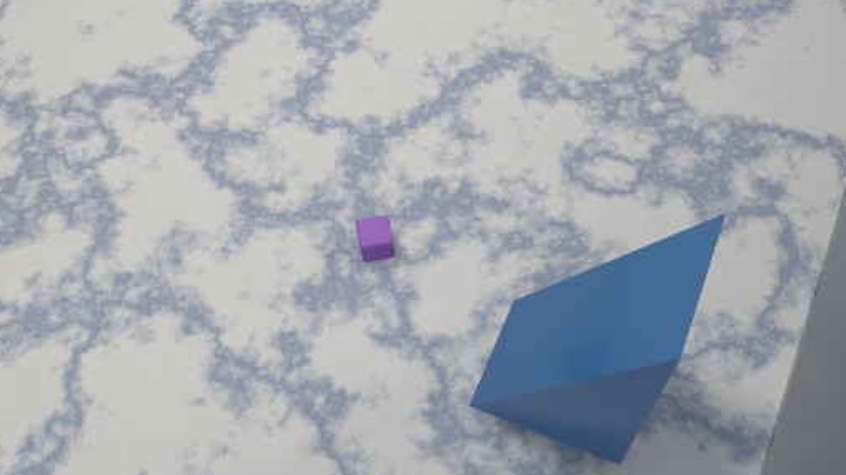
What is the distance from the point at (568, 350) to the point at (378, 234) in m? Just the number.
0.133

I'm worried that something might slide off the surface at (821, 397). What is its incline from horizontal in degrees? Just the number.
0

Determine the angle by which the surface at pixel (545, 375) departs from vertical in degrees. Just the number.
29

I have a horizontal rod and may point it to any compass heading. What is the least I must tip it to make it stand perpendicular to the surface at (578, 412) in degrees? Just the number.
0

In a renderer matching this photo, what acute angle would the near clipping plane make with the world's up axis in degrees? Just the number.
61

